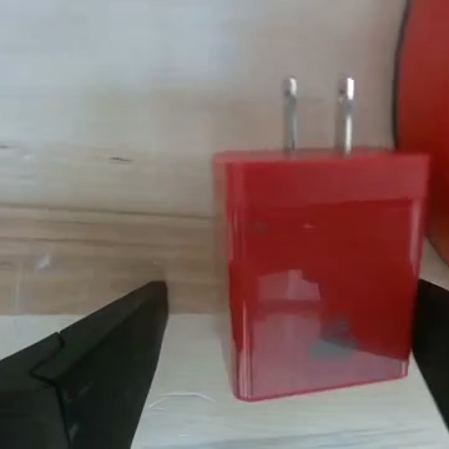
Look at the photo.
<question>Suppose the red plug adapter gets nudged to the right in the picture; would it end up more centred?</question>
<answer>No.</answer>
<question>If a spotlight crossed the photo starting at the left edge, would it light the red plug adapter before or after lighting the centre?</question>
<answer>After.</answer>
